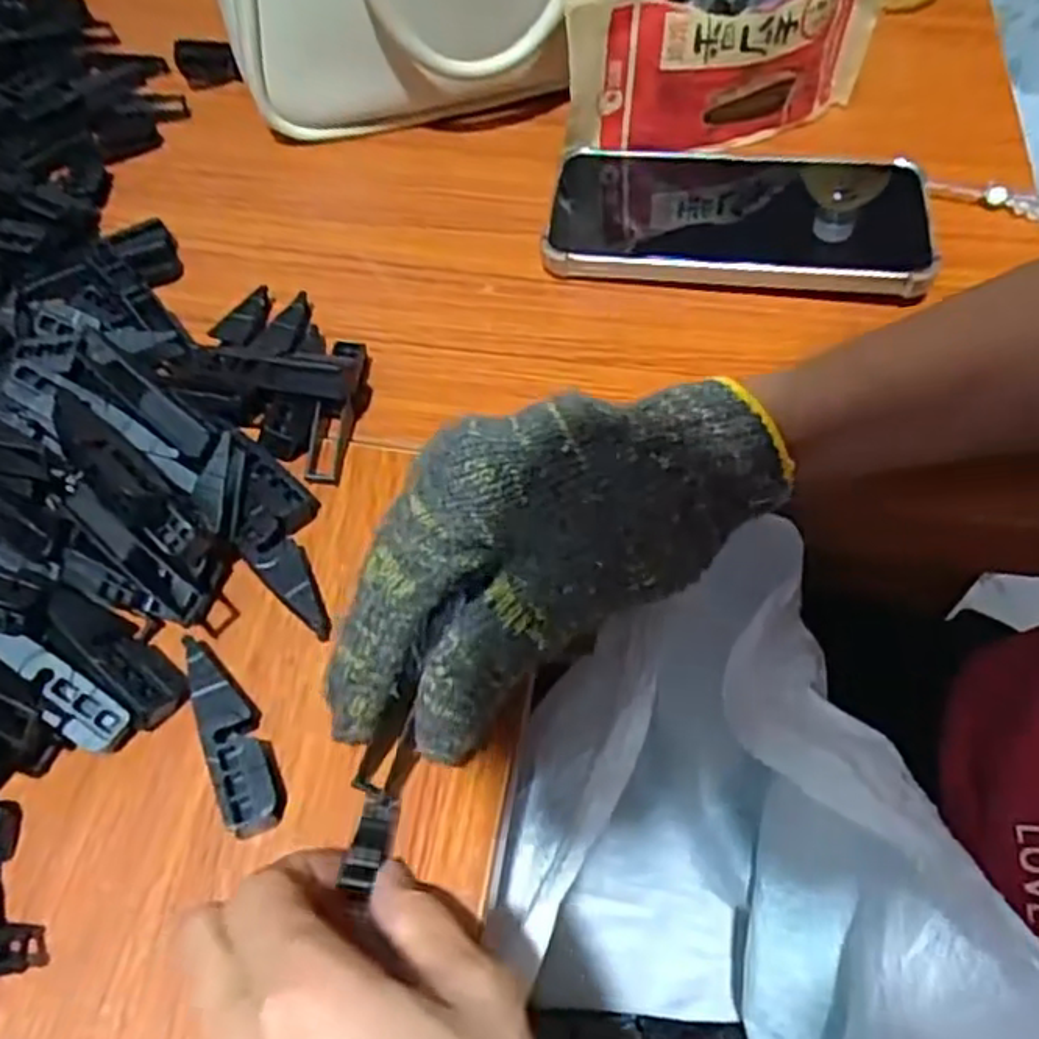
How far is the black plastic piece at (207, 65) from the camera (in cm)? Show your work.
Edge pixels: (175, 64), (237, 65)
Physical span ~ 3.4 cm
Apparent span = sqrt((237 - 175)**2 + (65 - 64)**2) = 62 px
Focal length ~ 890 px
Depth = focal length * physical span / apparent span = 890 * 3.4 / 62 = 48.8 cm
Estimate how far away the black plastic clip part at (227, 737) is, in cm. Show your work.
Edge pixels: (190, 636), (250, 838)
Physical span ~ 6.6 cm
Apparent span = sqrt((250 - 190)**2 + (838 - 636)**2) = 211 px
Depth = focal length * physical span / apparent span = 890 * 6.6 / 211 = 27.8 cm
